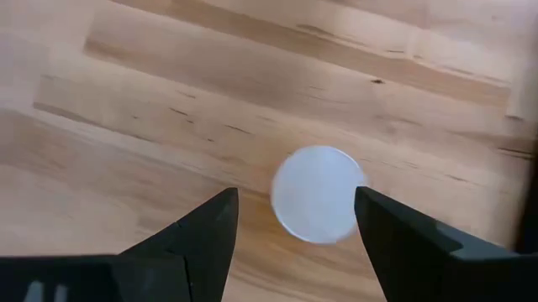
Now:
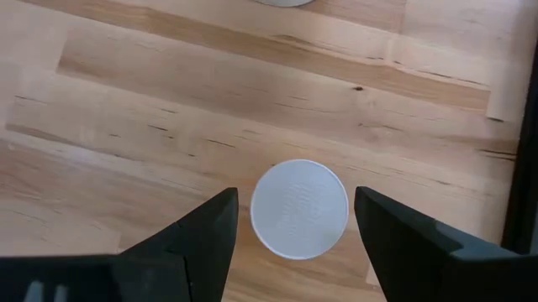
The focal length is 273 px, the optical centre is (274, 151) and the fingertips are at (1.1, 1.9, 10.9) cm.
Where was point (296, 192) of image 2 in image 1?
[317, 178]
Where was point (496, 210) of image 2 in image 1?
[509, 208]
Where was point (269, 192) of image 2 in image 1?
[290, 178]
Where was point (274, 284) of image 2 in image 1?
[287, 270]
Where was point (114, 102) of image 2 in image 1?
[136, 85]
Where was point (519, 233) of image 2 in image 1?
[530, 230]
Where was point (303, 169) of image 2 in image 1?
[325, 155]
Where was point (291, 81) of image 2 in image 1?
[311, 71]
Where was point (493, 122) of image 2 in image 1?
[511, 121]
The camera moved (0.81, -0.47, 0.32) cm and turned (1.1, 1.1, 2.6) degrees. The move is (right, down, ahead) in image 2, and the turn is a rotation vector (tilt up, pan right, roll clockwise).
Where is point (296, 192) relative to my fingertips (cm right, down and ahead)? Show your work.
Same point in image 1: (317, 178)
Lens distortion: small
Without the rotation = (317, 178) rotated by (-1.1, -1.1, -2.6) degrees = (313, 181)
Parallax in x = 313 - 296 = 17 px
Pixels from centre = 313 - 274 = 39 px
Depth = (focal length * move right - pixels from centre * move ahead) / parallax = (273 * 0.81 - 39 * 0.32) / 17 = (221.13 - 12.48) / 17 = 208.65 / 17 = 12.3 cm
Right of the camera = (x - centre x) * depth / focal length = (296 - 274) * 12.3 / 273 = 1.0 cm
Down from the camera = (y - centre y) * depth / focal length = (192 - 151) * 12.3 / 273 = 1.8 cm
From the fingertips = (right, down, depth) - fingertips = (1.0, 1.8, 12.3) - (1.1, 1.9, 10.9) = (-0.1, -0.1, 1.4) cm
Between the fingers? maybe
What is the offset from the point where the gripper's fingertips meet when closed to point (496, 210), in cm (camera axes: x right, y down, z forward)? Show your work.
Same point in image 1: (509, 208)
Lens distortion: small
Without the rotation = (509, 208) rotated by (-1.1, -1.1, -2.6) degrees = (503, 202)
Parallax in y = 202 - 210 = -8 px, too small to triangulate
Depth ≈ 18.8 cm
Right of the camera = (x - centre x) * depth / focal length = (496 - 274) * 18.8 / 273 = 15.3 cm
Down from the camera = (y - centre y) * depth / focal length = (210 - 151) * 18.8 / 273 = 4.1 cm
From the fingertips = (right, down, depth) - fingertips = (15.3, 4.1, 18.8) - (1.1, 1.9, 10.9) = (14.2, 2.2, 7.9) cm
Between the fingers? no
